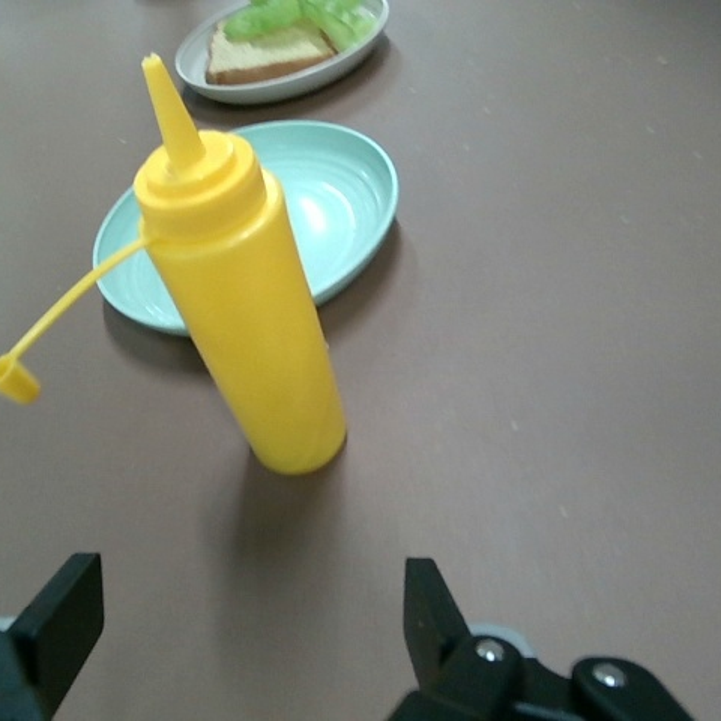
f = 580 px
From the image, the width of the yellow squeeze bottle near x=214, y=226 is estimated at 1.7 inches.
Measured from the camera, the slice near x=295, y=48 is 19.6 inches away.
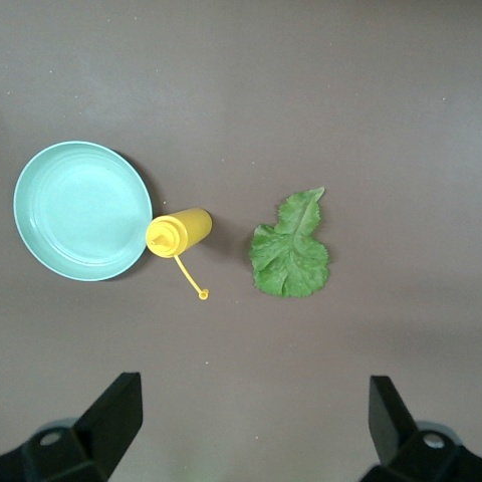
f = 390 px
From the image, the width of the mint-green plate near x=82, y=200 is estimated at 7.7 inches.
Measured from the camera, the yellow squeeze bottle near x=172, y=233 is 16.4 inches away.
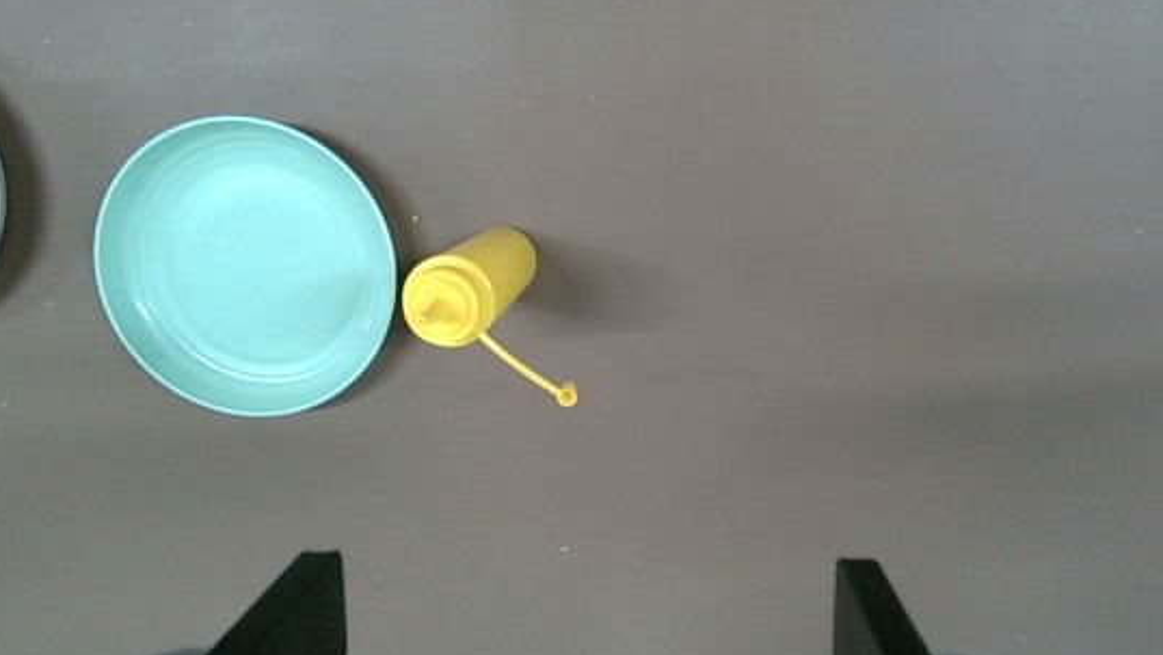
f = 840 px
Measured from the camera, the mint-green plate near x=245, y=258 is 22.0 inches away.
